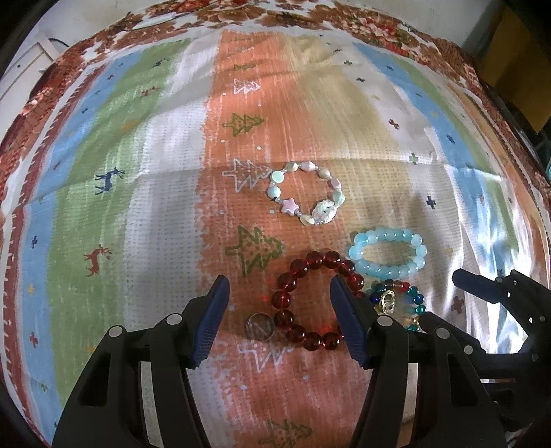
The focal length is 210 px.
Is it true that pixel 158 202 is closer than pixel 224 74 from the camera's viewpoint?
Yes

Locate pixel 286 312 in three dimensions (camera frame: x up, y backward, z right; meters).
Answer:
(-0.057, -0.135, 0.005)

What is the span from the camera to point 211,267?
14.3cm

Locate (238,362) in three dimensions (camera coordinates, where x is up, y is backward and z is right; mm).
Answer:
(-90, -120, -27)

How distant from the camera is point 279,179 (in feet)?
0.57

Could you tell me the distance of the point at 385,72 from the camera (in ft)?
1.00

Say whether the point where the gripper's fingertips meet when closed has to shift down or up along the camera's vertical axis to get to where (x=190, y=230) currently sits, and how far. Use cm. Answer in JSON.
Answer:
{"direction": "up", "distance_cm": 3.3}

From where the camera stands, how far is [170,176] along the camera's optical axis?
0.17 metres

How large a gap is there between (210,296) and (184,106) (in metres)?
0.22

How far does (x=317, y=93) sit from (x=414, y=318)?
0.28 m

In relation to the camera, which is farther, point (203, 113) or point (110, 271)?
point (203, 113)

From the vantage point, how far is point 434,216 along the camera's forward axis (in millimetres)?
182

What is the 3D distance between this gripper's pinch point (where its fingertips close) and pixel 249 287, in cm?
2.4

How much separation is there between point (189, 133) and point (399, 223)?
0.22 meters

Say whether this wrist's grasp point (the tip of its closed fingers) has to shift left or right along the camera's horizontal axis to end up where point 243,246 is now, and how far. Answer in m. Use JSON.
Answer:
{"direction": "left", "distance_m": 0.026}

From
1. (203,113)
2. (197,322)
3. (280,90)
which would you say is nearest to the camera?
(197,322)

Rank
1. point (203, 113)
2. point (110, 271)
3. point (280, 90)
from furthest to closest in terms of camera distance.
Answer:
point (280, 90)
point (203, 113)
point (110, 271)

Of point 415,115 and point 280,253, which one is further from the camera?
point 415,115

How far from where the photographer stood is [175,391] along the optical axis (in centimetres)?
4.1

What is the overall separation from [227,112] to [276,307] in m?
0.20

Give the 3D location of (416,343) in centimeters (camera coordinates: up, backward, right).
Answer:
(-4.6, -6.2, 5.5)

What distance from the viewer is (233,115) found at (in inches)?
7.95

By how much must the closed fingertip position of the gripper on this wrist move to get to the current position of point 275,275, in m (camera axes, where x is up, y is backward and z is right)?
(0.001, -0.017, -0.002)

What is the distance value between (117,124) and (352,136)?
28.6cm

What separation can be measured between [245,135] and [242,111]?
0.133 ft

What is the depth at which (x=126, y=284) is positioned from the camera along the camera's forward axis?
0.13 metres

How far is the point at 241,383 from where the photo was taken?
4.48 inches
